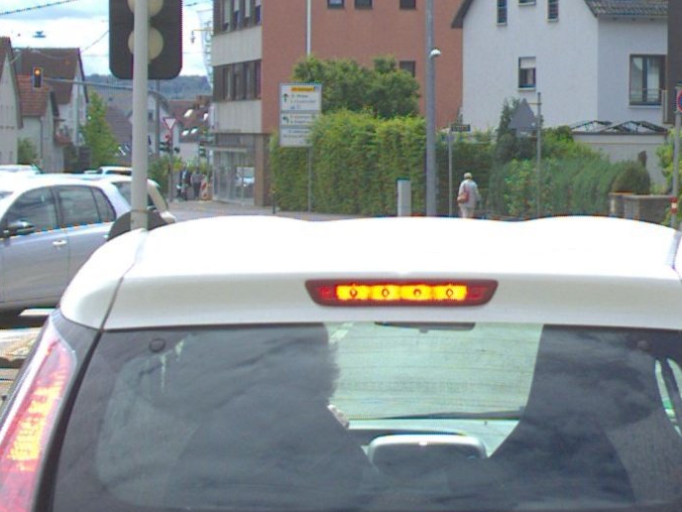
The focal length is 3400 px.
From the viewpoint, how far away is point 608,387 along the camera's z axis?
203 inches

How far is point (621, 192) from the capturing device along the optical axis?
7794 centimetres

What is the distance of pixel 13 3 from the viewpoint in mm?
73446

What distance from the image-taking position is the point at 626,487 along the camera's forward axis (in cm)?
505

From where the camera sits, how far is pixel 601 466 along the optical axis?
5.14m

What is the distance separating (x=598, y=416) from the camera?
5.18m

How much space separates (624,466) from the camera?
5193mm
